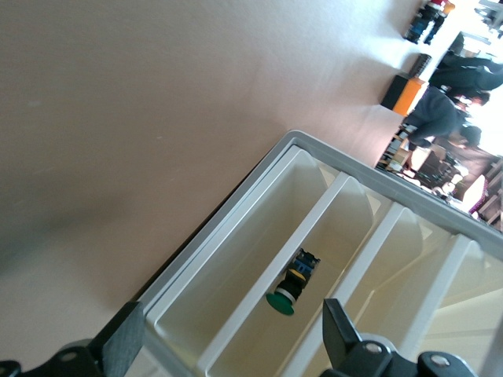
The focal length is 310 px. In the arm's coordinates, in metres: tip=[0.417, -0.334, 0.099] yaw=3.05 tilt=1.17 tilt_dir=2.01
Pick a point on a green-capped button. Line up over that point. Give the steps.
Green-capped button: pixel (292, 285)
Where the gripper would land: (112, 199)
Gap right in the picture ≈ 0.084 m
Gap up in the picture ≈ -0.189 m
Picture right, in the arm's axes = (cos(yaw), sin(yaw)) = (cos(3.05), sin(3.05)) = (-0.996, 0.091)
Picture up, in the arm's axes = (-sin(yaw), cos(yaw)) = (-0.091, -0.996)
Move = gap right · picture right + gap up · picture up = 0.084 · (-0.996, 0.091) + (-0.189) · (-0.091, -0.996) = (-0.066, 0.196) m
Target = tip + move = (0.417, -0.334) + (-0.066, 0.196) = (0.351, -0.138) m
Length of the move = √((-0.066)² + 0.196²) = 0.207 m
Lined up before the move (within 0.02 m)? 0.207 ≥ 0.02, so no
